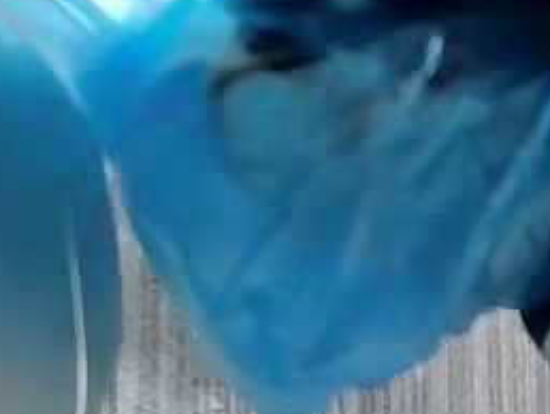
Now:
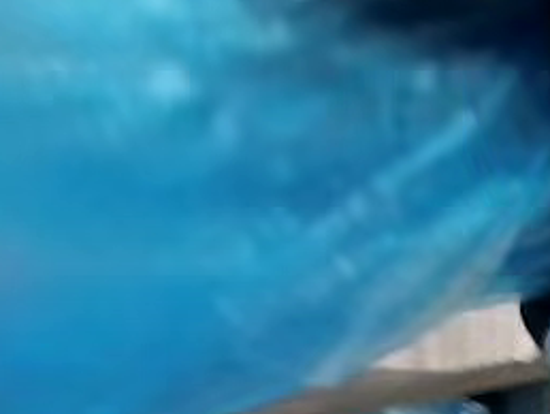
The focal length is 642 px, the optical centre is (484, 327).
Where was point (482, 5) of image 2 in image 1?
moved
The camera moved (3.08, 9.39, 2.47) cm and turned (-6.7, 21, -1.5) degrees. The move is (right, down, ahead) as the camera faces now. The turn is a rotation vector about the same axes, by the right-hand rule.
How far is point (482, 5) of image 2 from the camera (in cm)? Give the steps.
In image 1: it moved, so can't triangulate
Estimated depth ≈ 8.0 cm
